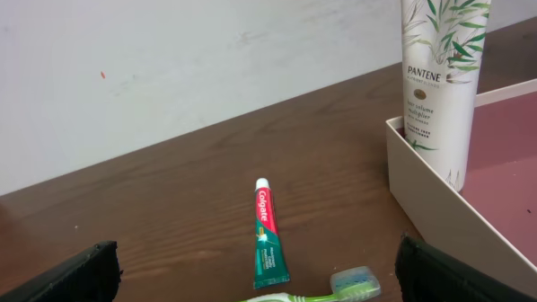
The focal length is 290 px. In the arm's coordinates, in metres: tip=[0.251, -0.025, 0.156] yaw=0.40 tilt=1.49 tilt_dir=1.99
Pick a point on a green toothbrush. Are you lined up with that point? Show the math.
Green toothbrush: at (354, 281)
Going straight down, the gripper lands: below the image
Gap right in the image ≈ 0.047 m
Gap up in the image ≈ 0.088 m
Image right, in the arm's axes = (cos(yaw), sin(yaw)) = (cos(0.40), sin(0.40)) = (0.921, 0.389)
Image up, in the arm's axes = (-sin(yaw), cos(yaw)) = (-0.389, 0.921)
Move = gap right · image right + gap up · image up = 0.047 · (0.921, 0.389) + 0.088 · (-0.389, 0.921) = (0.009, 0.099) m
Target = tip + move = (0.251, -0.025) + (0.009, 0.099) = (0.260, 0.074) m
Length of the move = √(0.009² + 0.099²) = 0.099 m
Lined up (within 0.02 m)? 0.099 ≥ 0.02, so no
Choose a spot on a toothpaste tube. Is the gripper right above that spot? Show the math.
Toothpaste tube: at (270, 275)
Going straight down, the gripper lands: below the image
Gap right in the image ≈ -0.025 m
Gap up in the image ≈ 0.111 m
Image right, in the arm's axes = (cos(yaw), sin(yaw)) = (cos(0.40), sin(0.40)) = (0.921, 0.389)
Image up, in the arm's axes = (-sin(yaw), cos(yaw)) = (-0.389, 0.921)
Move = gap right · image right + gap up · image up = -0.025 · (0.921, 0.389) + 0.111 · (-0.389, 0.921) = (-0.066, 0.093) m
Target = tip + move = (0.251, -0.025) + (-0.066, 0.093) = (0.185, 0.068) m
Length of the move = √((-0.066)² + 0.093²) = 0.114 m
Lined up (within 0.02 m)? 0.114 ≥ 0.02, so no
